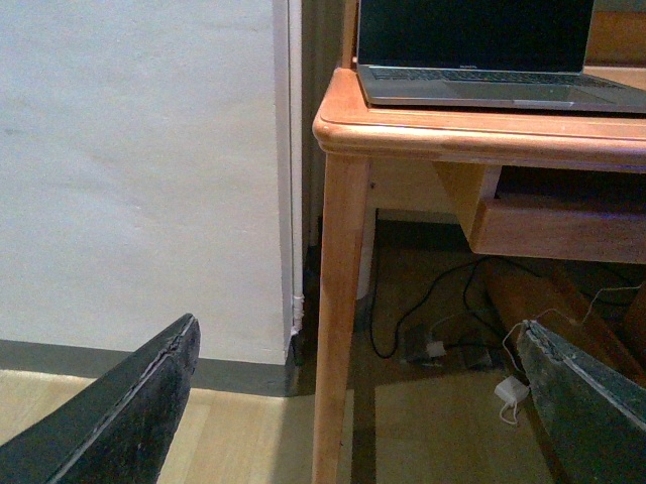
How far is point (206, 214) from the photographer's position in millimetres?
733

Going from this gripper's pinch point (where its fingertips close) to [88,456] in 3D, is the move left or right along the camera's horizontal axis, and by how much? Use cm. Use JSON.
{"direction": "left", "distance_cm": 4.5}

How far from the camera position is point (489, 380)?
3.406ft

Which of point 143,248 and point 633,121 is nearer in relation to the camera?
point 633,121

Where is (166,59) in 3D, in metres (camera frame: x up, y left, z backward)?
(0.280, 0.233, -0.596)

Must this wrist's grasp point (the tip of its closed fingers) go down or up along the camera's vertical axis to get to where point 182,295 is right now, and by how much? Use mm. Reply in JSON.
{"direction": "down", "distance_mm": 79}

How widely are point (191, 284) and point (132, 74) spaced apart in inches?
15.81

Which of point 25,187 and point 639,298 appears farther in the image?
point 639,298

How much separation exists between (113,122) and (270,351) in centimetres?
55.6

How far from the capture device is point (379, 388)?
100.9 cm

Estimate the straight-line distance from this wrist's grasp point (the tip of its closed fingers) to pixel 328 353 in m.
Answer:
0.39

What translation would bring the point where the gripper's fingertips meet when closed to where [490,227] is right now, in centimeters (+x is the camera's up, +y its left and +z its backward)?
(3.9, -13.7, -24.8)

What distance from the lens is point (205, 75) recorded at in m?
0.61

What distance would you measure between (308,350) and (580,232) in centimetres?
84.2

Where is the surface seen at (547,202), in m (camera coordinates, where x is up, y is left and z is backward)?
(0.039, -0.195, -0.346)

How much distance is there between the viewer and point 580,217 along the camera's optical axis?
0.34m

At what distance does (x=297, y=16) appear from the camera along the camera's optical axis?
1.984ft

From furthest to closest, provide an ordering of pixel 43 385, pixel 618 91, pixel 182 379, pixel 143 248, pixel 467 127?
pixel 43 385
pixel 143 248
pixel 618 91
pixel 467 127
pixel 182 379

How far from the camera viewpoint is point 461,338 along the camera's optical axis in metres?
1.17

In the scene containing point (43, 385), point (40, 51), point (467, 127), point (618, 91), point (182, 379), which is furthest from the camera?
point (43, 385)

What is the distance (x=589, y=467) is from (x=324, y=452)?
579mm

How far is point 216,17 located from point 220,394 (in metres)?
0.80

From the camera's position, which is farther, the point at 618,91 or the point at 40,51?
the point at 40,51

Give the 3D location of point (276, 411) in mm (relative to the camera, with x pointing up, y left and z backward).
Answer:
(-385, 109, -940)

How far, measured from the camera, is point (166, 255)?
78.4cm

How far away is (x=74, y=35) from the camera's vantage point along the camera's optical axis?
58.4 centimetres

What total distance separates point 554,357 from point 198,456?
3.023ft
